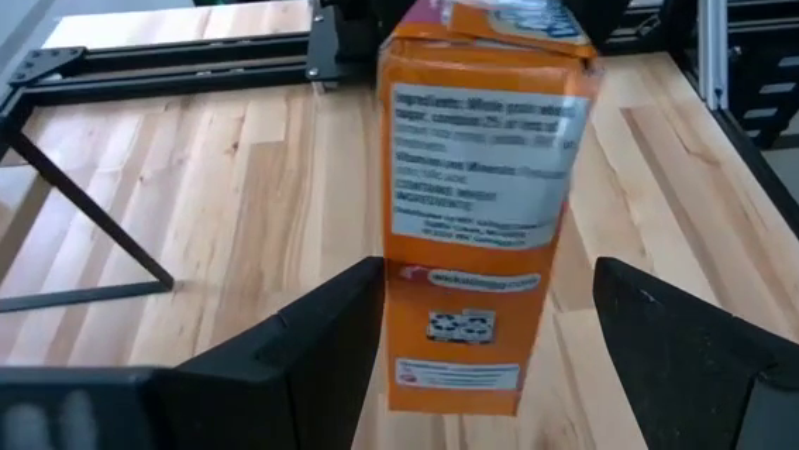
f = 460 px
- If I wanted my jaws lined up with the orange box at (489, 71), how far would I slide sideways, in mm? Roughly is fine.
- Maybe 4 millimetres to the left.
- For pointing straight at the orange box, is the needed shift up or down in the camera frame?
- I'd say up.
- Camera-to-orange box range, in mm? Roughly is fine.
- 80 millimetres from the camera.
